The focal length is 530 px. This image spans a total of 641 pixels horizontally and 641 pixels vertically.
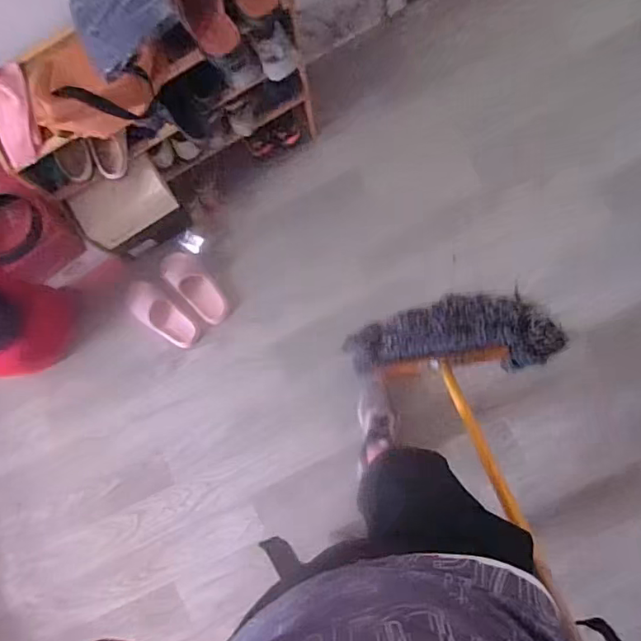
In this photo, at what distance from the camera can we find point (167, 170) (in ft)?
4.834

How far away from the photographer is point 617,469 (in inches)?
57.54

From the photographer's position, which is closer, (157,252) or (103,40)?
(103,40)

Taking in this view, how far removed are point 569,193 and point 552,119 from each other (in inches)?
9.43

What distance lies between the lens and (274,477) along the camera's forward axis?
58.50 inches

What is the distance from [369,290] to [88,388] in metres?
0.894

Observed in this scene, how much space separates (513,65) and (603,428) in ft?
3.844

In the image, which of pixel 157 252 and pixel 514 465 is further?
pixel 157 252

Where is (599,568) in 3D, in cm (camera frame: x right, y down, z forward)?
(78.5, 70.0, 141.4)

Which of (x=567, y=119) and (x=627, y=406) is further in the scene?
(x=567, y=119)

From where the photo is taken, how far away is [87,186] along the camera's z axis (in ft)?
4.420

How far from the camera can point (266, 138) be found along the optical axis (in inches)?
65.66

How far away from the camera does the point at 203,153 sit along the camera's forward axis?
1419mm

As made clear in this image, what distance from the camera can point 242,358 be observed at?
157.8 centimetres

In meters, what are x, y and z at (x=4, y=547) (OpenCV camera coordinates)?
(-0.932, 0.672, 1.501)

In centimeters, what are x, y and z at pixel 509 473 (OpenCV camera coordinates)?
(54.1, 43.9, 146.6)

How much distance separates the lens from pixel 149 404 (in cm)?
156.2

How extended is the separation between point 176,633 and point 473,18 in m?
2.030

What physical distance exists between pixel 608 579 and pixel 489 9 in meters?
1.738

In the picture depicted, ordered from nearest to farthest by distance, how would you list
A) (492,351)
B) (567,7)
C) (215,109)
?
1. (215,109)
2. (492,351)
3. (567,7)

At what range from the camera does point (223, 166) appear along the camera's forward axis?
5.527 ft

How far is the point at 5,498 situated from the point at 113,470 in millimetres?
327

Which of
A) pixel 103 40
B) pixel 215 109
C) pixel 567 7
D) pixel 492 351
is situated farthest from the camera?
pixel 567 7
